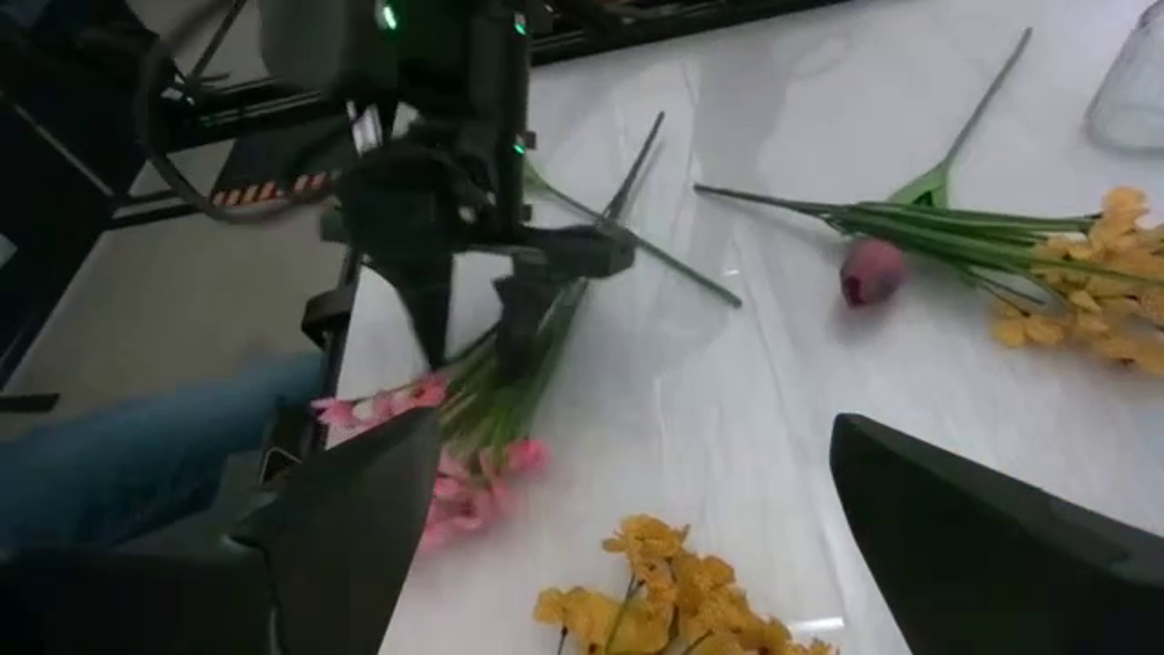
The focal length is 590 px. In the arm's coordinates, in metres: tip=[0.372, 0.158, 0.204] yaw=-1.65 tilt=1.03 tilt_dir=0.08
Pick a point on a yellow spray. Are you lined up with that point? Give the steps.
Yellow spray: at (673, 601)
Going straight down, the gripper lands at: (718, 621)
Gap right in the picture ≈ -0.019 m
Gap up in the picture ≈ 0.009 m
Picture right, in the arm's axes = (cos(yaw), sin(yaw)) = (cos(-1.65), sin(-1.65)) = (-0.079, -0.997)
Picture up, in the arm's axes = (-sin(yaw), cos(yaw)) = (0.997, -0.079)
Move = gap right · picture right + gap up · picture up = -0.019 · (-0.079, -0.997) + 0.009 · (0.997, -0.079) = (0.010, 0.018) m
Goal = tip + move = (0.372, 0.158) + (0.010, 0.018) = (0.382, 0.176) m
Distance to move = √(0.010² + 0.018²) = 0.021 m
Lined up (within 0.02 m)? 0.021 ≥ 0.02, so no
